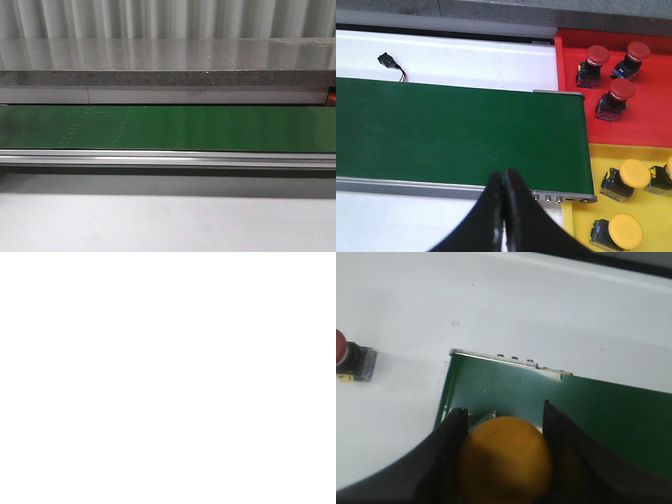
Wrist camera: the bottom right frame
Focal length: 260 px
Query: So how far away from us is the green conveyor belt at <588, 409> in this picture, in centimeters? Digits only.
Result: 22.9
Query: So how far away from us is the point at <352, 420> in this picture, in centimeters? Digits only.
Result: 27.7
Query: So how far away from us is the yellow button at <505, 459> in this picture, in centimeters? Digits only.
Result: 9.6
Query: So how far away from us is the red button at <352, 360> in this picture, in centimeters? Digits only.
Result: 24.8
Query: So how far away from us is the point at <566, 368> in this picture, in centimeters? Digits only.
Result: 30.7
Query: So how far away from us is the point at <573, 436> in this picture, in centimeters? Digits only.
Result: 8.6
